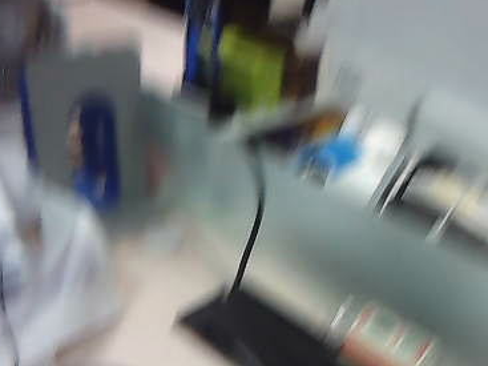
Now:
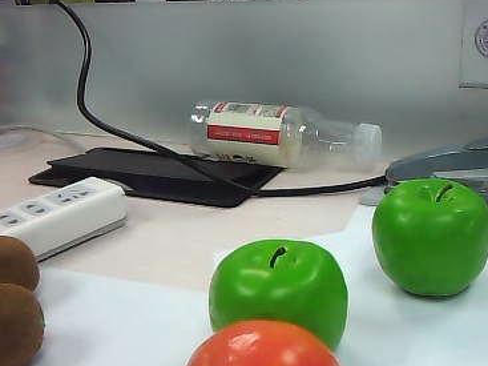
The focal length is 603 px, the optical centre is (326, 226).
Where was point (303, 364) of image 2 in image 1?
out of view
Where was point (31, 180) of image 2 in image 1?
[177, 318]
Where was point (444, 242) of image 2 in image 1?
out of view
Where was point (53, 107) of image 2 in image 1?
[212, 219]
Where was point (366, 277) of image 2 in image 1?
out of view
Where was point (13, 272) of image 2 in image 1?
out of view
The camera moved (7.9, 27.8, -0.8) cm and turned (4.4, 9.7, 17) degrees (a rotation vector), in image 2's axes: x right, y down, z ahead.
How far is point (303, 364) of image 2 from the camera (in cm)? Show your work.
Match in image 1: out of view, so can't triangulate
Depth by eye ≈ 25.8 cm
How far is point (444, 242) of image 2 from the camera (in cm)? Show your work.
Match in image 1: out of view, so can't triangulate
Depth by eye ≈ 37.6 cm
